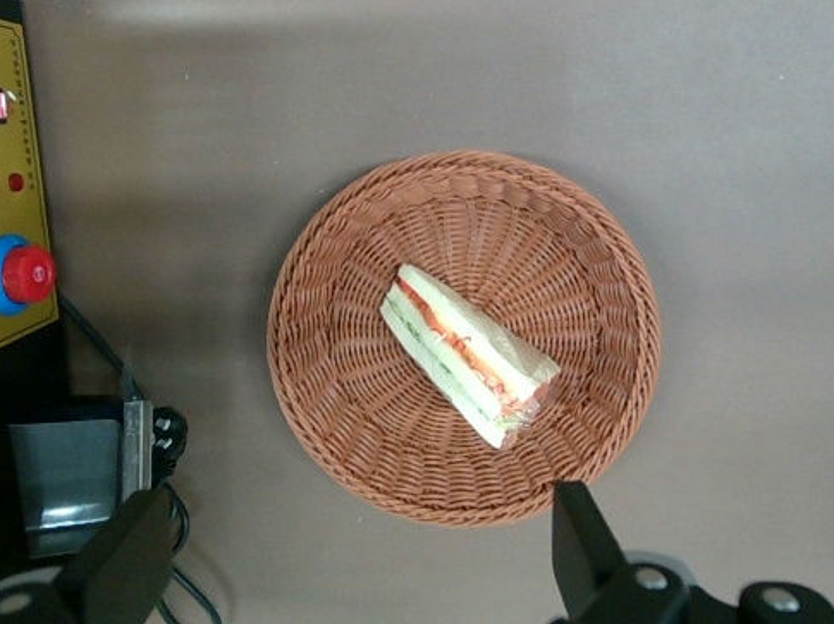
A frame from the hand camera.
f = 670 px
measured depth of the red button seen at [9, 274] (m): 0.46
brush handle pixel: Brush handle not found
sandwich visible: True
